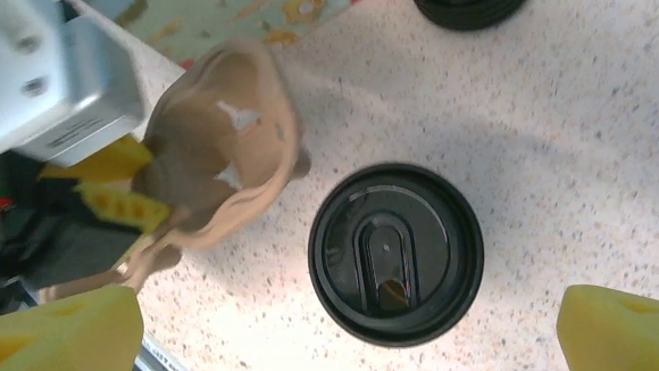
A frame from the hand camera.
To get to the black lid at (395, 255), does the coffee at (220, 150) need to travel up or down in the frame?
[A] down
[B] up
A
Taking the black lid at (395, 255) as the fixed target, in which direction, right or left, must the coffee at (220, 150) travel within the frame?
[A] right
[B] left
A
